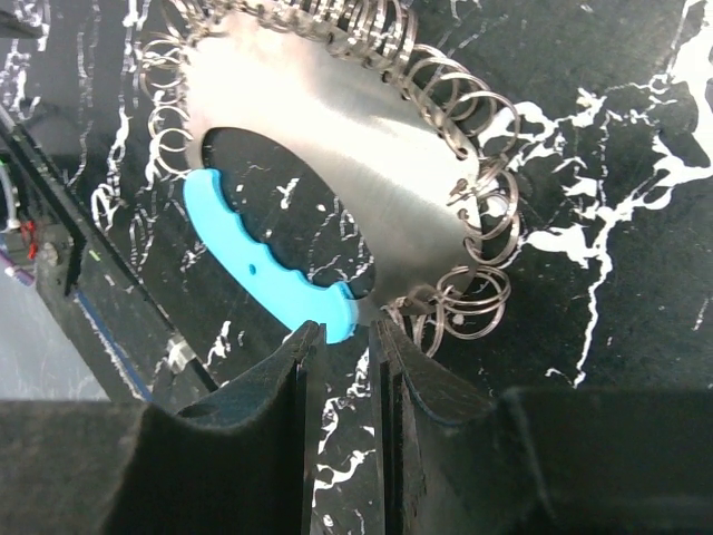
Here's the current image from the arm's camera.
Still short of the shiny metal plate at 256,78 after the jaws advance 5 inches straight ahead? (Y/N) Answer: N
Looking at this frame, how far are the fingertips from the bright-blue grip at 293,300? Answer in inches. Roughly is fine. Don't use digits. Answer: two inches
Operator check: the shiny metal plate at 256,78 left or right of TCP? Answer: left
